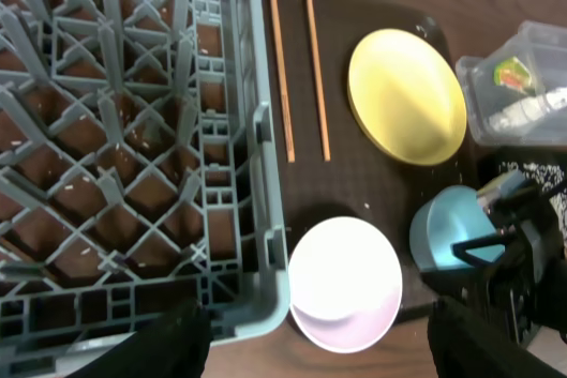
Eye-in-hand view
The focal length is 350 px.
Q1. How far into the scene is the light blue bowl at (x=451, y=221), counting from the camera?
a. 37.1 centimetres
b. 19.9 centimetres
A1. a.

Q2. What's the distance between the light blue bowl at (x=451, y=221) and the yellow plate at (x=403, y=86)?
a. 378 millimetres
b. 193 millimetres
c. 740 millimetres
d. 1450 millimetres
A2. b.

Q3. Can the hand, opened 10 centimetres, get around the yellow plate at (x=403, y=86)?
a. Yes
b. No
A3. b.

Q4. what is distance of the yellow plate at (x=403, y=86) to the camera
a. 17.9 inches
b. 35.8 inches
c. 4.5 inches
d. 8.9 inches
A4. a.

